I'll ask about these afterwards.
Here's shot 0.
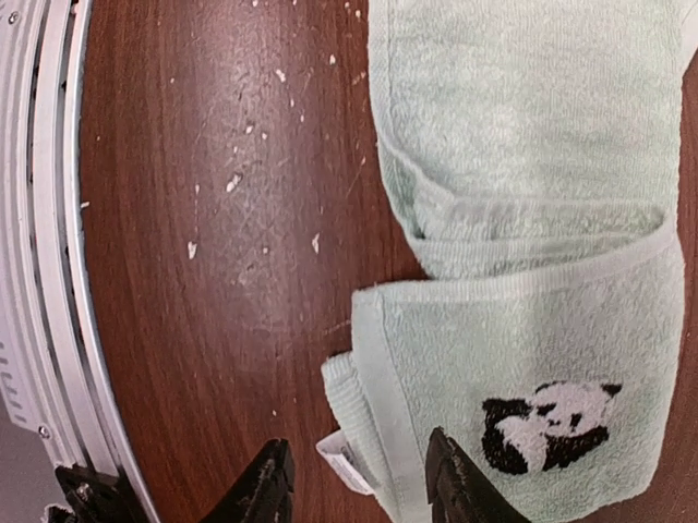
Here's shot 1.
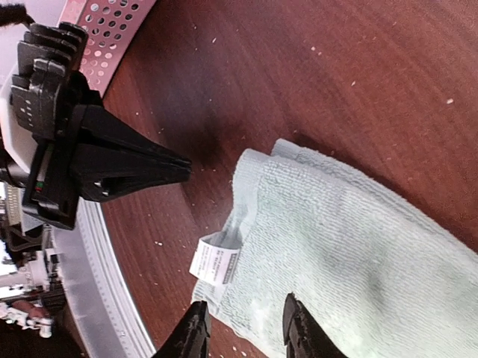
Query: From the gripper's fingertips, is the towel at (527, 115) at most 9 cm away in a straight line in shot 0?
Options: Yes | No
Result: No
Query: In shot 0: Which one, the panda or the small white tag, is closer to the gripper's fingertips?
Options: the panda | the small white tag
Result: the small white tag
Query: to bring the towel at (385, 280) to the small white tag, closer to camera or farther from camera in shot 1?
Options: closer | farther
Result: farther
